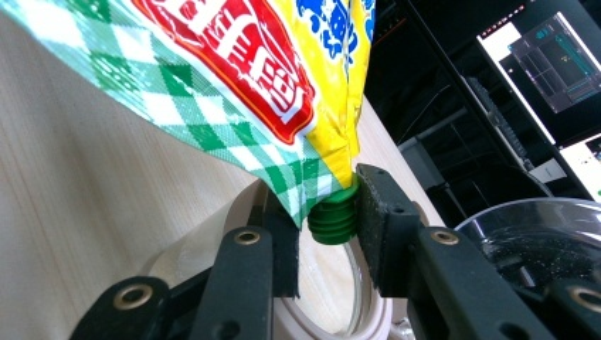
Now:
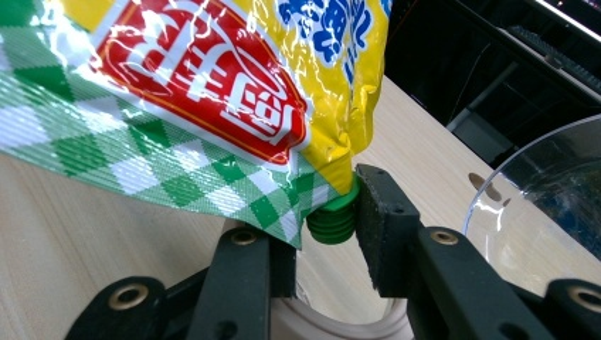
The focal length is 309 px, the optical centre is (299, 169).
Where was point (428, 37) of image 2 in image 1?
[399, 62]
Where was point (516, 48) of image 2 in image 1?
[469, 97]
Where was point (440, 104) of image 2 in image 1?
[393, 126]
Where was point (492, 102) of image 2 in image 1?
[437, 138]
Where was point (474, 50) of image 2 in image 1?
[434, 87]
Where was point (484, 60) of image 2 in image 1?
[440, 98]
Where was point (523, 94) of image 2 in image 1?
[463, 138]
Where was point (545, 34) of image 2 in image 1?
[492, 92]
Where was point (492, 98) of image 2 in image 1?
[438, 134]
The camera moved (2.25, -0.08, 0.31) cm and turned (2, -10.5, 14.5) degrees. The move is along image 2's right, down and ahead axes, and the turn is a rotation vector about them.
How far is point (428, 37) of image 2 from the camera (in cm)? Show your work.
Same point in image 1: (399, 62)
Lens distortion: small
Without the rotation = (399, 62) rotated by (-2, 10.5, -14.5) degrees = (432, 37)
Shift in x = 432 - 428 = 4 px, too small to triangulate
Depth: about 176.8 cm
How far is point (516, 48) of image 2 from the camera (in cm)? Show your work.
Same point in image 1: (469, 97)
Lens distortion: small
Without the rotation = (469, 97) rotated by (-2, 10.5, -14.5) degrees = (523, 48)
Shift in x = 523 - 516 = 7 px, too small to triangulate
Depth: about 104.1 cm
